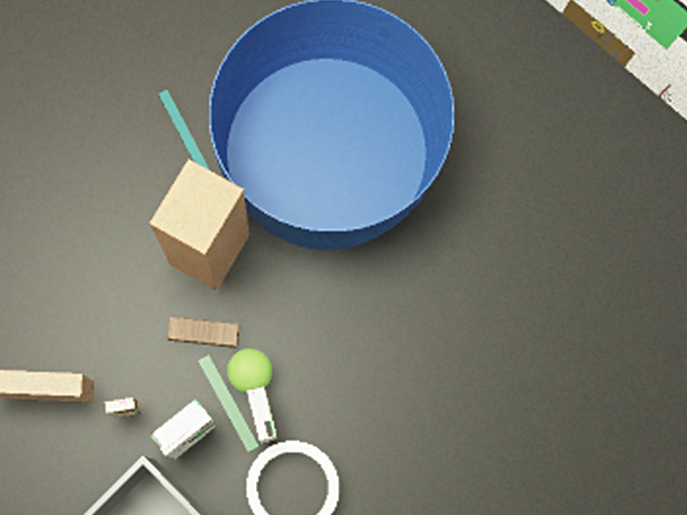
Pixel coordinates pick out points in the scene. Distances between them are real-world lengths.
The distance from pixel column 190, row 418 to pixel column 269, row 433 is 0.08 metres.
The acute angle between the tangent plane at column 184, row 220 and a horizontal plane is 0 degrees.
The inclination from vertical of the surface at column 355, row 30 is 4 degrees.
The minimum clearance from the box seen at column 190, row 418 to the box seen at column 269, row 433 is 0.04 metres.
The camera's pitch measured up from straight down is 13 degrees.
